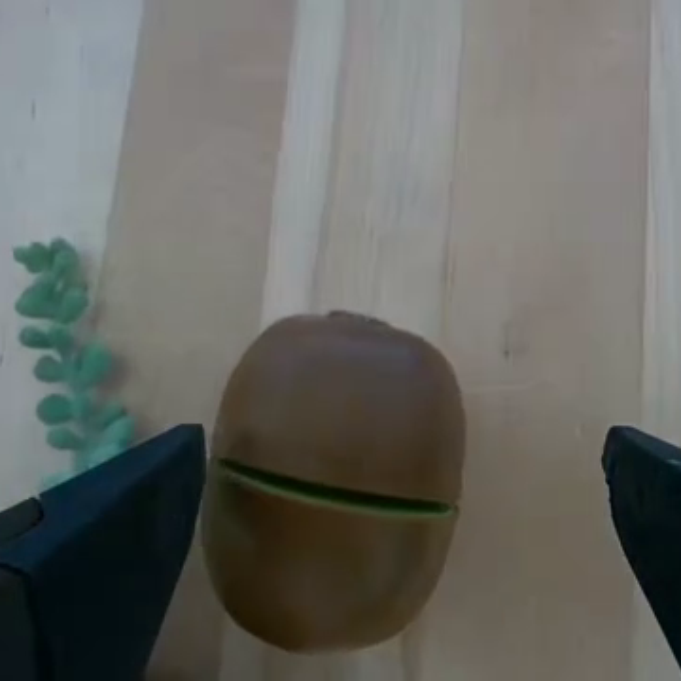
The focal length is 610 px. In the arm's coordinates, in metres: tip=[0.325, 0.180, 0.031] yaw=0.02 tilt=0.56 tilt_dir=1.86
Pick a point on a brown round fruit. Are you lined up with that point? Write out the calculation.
Brown round fruit: at (331, 481)
Where the gripper would land: (408, 452)
Error right in the image ≈ -0.013 m
Error up in the image ≈ -0.005 m
Image right, in the arm's axes = (cos(yaw), sin(yaw)) = (cos(0.02), sin(0.02)) = (1.000, 0.020)
Image up, in the arm's axes = (-sin(yaw), cos(yaw)) = (-0.020, 1.000)
Move = error right * image right + error up * image up = -0.013 * (1.000, 0.020) + (-0.005) * (-0.020, 1.000) = (-0.013, -0.005) m
Goal = tip + move = (0.325, 0.180) + (-0.013, -0.005) = (0.312, 0.175) m
Distance to move = sqrt((-0.013)^2 + (-0.005)^2) = 0.014 m
Lined up (within 0.02 m)? 0.014 < 0.02, so yes
